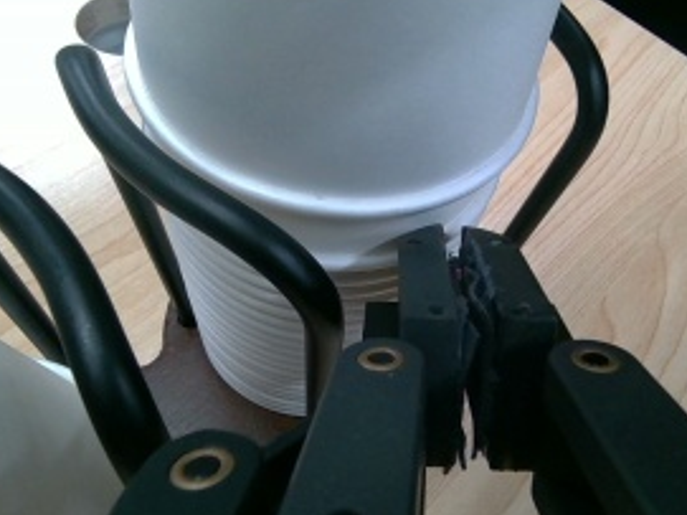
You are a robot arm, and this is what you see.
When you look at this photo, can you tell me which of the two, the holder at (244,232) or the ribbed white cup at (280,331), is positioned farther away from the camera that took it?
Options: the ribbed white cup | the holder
the ribbed white cup
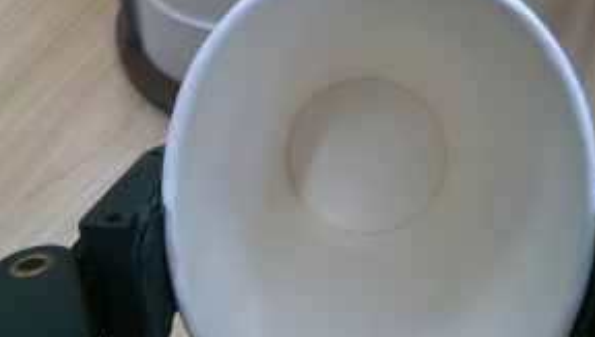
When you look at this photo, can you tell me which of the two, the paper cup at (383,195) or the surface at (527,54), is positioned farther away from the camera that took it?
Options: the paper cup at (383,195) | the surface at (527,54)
the paper cup at (383,195)
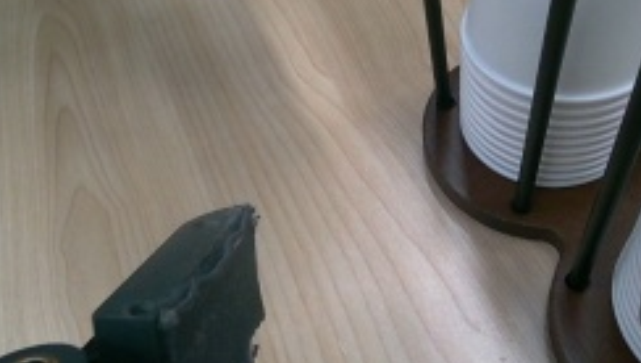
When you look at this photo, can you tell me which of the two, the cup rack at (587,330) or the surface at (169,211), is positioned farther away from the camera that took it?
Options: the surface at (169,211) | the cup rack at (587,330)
the surface at (169,211)
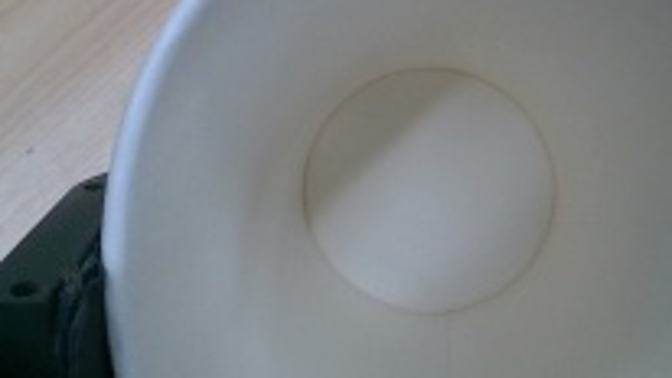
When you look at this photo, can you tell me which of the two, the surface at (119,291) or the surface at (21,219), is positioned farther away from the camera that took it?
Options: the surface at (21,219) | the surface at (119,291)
the surface at (21,219)
